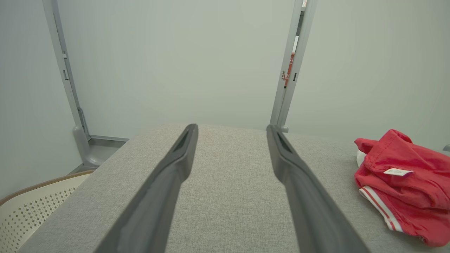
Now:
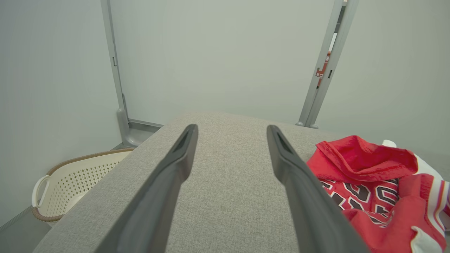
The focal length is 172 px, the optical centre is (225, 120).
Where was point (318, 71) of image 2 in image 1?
[284, 74]
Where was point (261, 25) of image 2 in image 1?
[225, 30]
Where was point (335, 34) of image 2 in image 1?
[297, 37]
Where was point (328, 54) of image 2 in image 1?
[292, 56]
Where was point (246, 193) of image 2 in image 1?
[214, 218]
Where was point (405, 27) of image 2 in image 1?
[359, 30]
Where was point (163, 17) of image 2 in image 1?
[120, 23]
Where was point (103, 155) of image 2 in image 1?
[59, 181]
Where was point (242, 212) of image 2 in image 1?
[210, 242]
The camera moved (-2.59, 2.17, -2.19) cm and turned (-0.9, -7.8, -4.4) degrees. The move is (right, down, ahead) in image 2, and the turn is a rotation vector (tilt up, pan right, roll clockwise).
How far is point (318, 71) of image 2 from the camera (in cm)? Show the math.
In image 1: (284, 74)
Lens distortion: small
With the camera's turn undone = (284, 74) rotated by (0.9, 7.8, 4.4) degrees = (316, 74)
Shift in y = 74 - 71 = 3 px, too small to triangulate
Depth: about 72.7 cm
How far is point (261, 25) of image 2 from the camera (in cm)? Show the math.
In image 1: (225, 30)
Lens distortion: small
With the camera's turn undone = (225, 30) rotated by (0.9, 7.8, 4.4) degrees = (256, 27)
Shift in x = 256 - 261 = -5 px, too small to triangulate
Depth: about 69.4 cm
